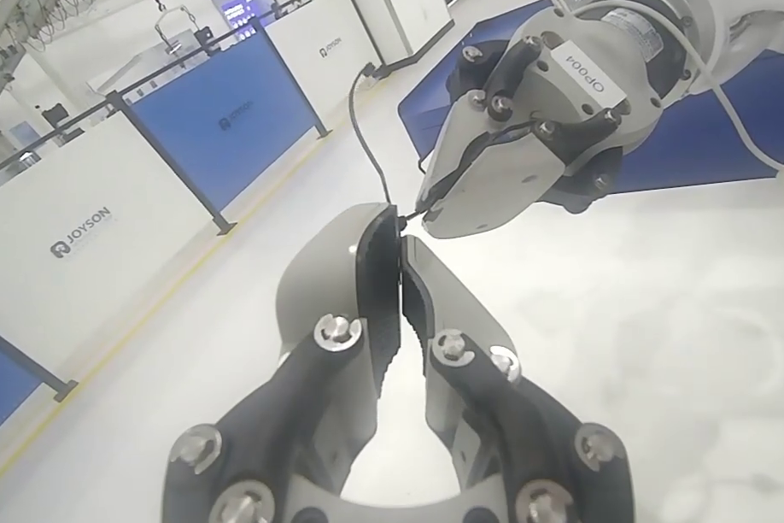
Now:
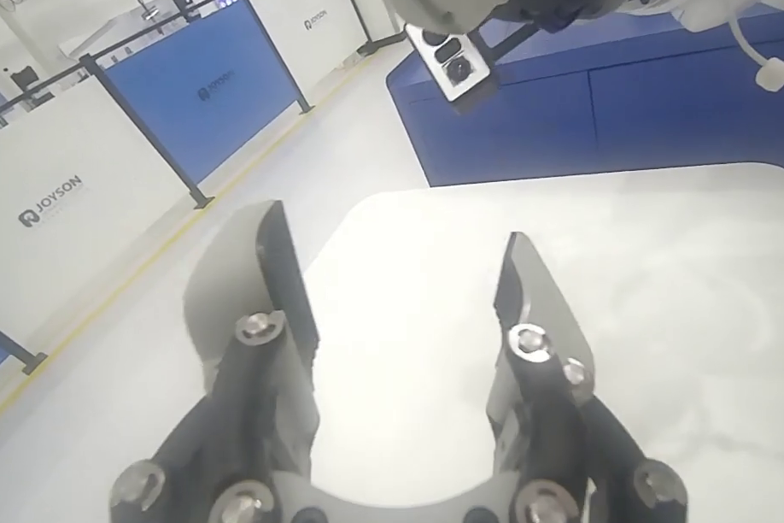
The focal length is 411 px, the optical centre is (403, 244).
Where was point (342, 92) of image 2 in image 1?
[357, 116]
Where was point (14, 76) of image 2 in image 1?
[45, 113]
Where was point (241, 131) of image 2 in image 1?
[261, 157]
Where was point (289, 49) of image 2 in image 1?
[305, 76]
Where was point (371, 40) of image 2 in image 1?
[384, 64]
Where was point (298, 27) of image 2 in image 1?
[314, 55]
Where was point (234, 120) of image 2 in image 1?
[254, 147]
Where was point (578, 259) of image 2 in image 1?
[596, 288]
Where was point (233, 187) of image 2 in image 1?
[255, 213]
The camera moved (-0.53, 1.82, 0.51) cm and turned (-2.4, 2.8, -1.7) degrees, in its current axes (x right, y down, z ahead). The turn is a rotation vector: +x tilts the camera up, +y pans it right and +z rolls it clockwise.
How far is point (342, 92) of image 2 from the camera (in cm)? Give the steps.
Match in image 1: (357, 116)
Lens distortion: small
Without the rotation = (357, 116) rotated by (2.4, -2.8, 1.7) degrees = (340, 94)
Disparity in x = 340 − 342 = -2 px, too small to triangulate
Estimated depth ≈ 391.8 cm
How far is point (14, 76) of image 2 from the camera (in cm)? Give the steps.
Match in image 1: (45, 113)
Lens distortion: too large to triangulate
Estimated depth ≈ 293.5 cm
